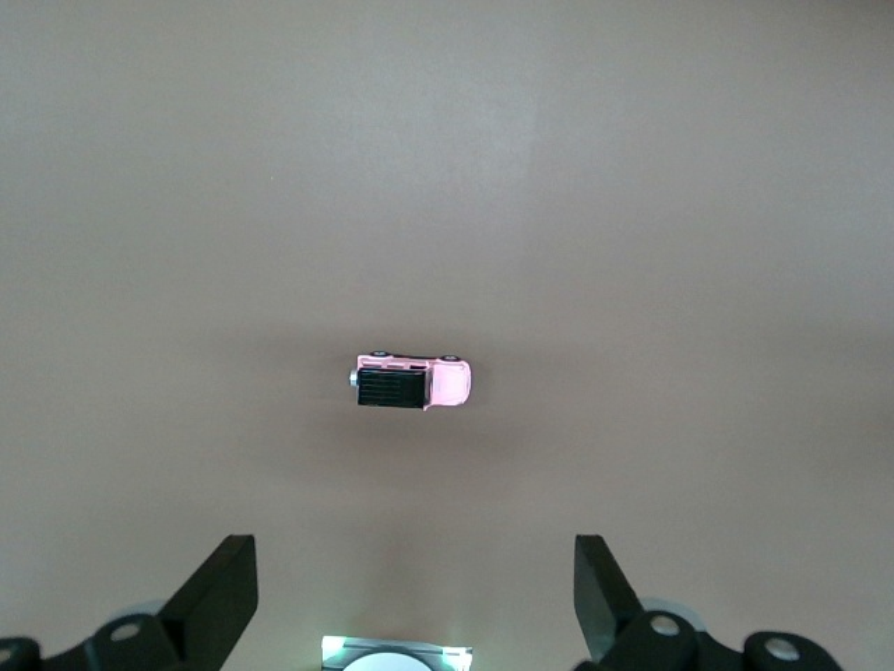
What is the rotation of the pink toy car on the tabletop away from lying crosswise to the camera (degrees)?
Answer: 5
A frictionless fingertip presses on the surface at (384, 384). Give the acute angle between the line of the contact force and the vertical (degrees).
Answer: 0
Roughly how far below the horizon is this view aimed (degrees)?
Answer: 78
